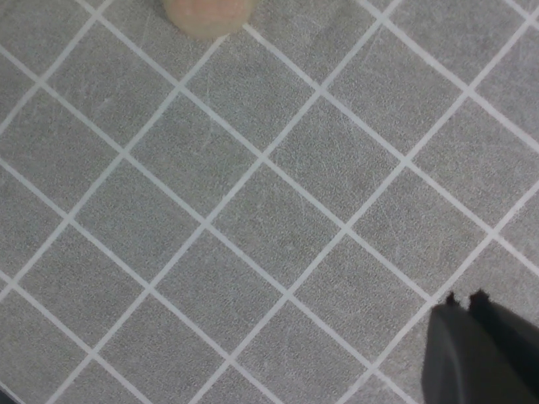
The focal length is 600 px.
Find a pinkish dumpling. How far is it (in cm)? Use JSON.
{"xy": [209, 8], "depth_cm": 24.5}
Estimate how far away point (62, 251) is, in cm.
27.1
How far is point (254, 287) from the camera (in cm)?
26.7
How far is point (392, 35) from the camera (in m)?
0.26
